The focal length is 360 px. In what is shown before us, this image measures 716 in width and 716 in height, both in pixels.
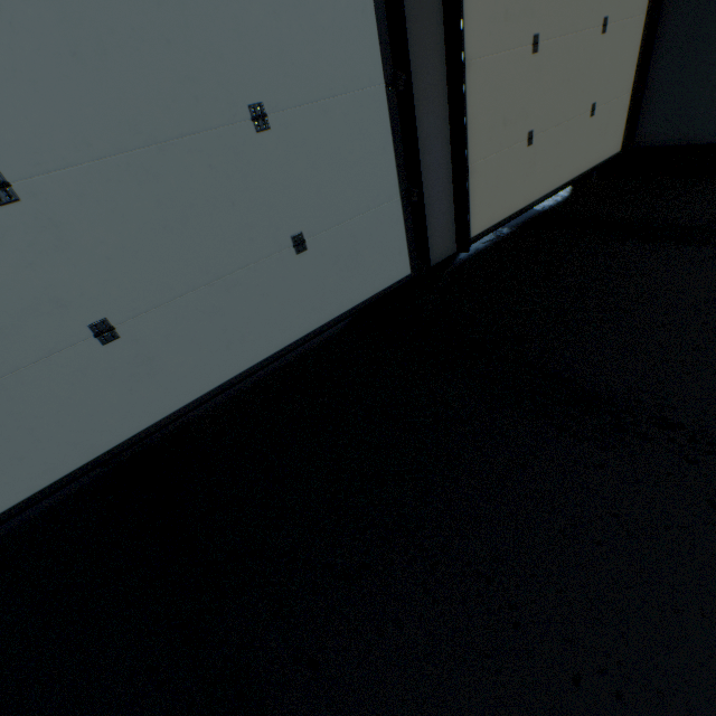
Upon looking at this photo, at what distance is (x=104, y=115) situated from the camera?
116 centimetres

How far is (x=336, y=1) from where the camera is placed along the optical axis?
1456 mm

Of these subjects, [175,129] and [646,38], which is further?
[646,38]

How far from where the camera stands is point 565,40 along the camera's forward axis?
94.5 inches

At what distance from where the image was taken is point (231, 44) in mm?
1293

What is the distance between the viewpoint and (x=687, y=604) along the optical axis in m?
0.77

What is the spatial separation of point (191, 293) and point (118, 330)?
0.31m

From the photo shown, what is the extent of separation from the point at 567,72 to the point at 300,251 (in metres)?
2.45

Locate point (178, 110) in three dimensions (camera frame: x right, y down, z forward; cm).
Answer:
(-64, -88, 127)

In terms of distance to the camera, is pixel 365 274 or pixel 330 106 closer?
pixel 330 106

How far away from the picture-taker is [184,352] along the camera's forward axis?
158 cm

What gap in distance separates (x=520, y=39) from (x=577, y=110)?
958 mm

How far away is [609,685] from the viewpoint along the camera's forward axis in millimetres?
704

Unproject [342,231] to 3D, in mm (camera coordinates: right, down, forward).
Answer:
(-78, -659, 1859)

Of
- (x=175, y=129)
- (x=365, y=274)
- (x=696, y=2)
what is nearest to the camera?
(x=175, y=129)

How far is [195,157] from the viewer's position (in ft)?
4.42

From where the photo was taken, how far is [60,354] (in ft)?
4.29

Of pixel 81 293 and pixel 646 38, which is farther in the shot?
pixel 646 38

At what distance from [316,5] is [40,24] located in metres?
0.95

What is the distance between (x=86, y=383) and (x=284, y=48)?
1.52 meters

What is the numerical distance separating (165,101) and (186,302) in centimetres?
71

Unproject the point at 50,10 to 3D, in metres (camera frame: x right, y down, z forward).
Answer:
(-0.87, -0.98, 1.01)

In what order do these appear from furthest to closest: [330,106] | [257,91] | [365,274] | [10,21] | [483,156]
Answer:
[483,156] > [365,274] > [330,106] > [257,91] > [10,21]
